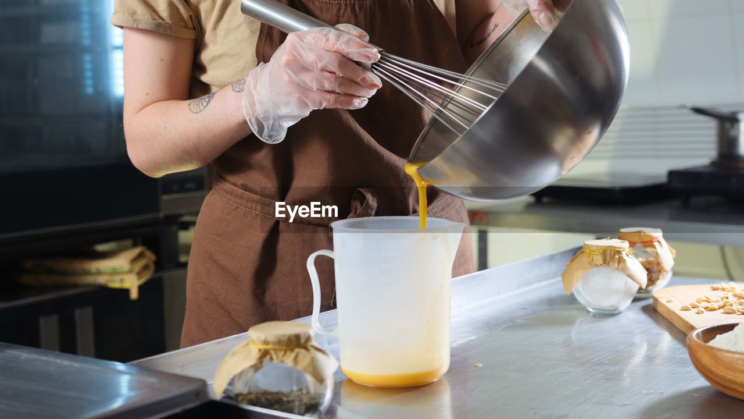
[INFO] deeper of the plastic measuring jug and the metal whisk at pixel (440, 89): The metal whisk.
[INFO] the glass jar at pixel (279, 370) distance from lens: 100cm.
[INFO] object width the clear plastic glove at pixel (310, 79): 9cm.
